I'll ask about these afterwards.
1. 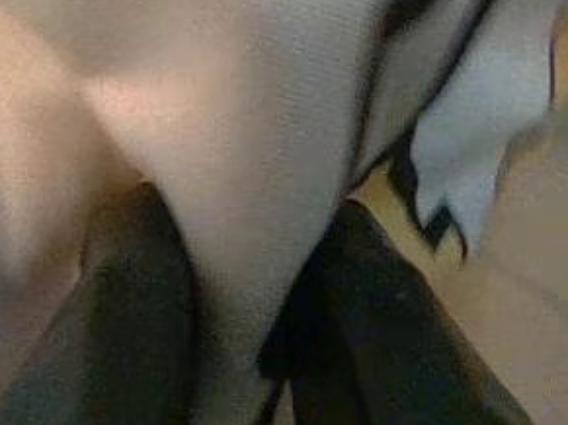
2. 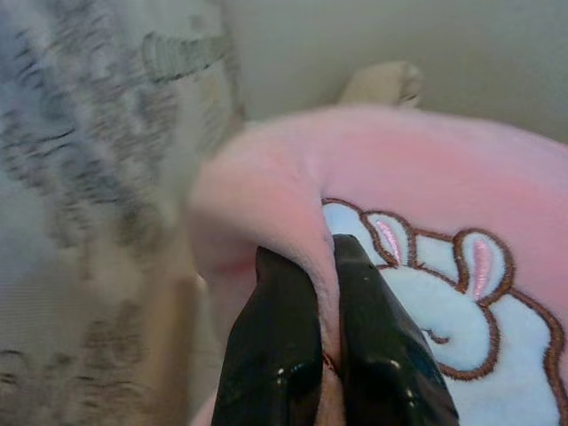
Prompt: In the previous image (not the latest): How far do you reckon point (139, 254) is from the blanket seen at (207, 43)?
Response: roughly 0.8 inches

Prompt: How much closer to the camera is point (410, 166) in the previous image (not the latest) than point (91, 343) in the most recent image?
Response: 5.9 inches

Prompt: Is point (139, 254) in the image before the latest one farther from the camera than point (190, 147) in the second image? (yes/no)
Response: no

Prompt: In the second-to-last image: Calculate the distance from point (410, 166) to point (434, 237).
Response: roughly 0.9 inches

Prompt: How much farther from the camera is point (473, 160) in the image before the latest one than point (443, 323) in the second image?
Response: 2.0 inches

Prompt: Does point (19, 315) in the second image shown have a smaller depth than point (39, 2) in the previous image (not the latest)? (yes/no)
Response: no

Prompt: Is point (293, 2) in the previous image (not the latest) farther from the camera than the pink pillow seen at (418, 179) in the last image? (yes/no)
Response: no

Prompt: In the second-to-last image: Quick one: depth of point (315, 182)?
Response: roughly 2.8 inches

